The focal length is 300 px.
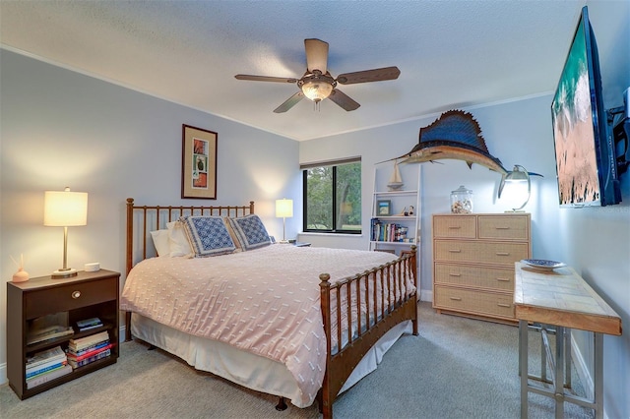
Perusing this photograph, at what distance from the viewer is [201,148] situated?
11.9ft

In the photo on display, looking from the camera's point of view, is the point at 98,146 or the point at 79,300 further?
the point at 98,146

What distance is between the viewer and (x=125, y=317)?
287 centimetres

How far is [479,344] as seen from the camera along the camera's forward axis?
2.69 meters

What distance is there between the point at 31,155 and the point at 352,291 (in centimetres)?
272

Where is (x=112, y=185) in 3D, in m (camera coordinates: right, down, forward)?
(-1.94, -0.23, 2.84)

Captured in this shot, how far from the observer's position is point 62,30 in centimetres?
210

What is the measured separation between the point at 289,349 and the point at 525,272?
163 centimetres

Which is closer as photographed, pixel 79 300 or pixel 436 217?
pixel 79 300

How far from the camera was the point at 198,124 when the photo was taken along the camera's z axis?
11.9ft

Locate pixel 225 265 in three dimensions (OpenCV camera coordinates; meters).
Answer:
(-0.73, 0.45, 2.42)

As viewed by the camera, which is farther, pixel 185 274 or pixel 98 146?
pixel 98 146

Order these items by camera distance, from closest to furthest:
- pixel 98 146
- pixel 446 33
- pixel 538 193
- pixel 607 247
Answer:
pixel 607 247 < pixel 446 33 < pixel 98 146 < pixel 538 193

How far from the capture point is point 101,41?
2.22 metres

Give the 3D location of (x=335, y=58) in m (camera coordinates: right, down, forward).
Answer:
(0.17, -1.26, 2.46)

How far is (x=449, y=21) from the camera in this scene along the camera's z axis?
6.59 ft

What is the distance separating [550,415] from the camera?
1.75 meters

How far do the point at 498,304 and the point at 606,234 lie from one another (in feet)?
6.19

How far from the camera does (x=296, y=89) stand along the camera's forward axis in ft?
10.4

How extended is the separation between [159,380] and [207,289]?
2.55ft

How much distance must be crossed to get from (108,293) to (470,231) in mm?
3555

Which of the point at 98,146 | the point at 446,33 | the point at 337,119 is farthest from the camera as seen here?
the point at 337,119

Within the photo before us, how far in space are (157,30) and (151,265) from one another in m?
1.87
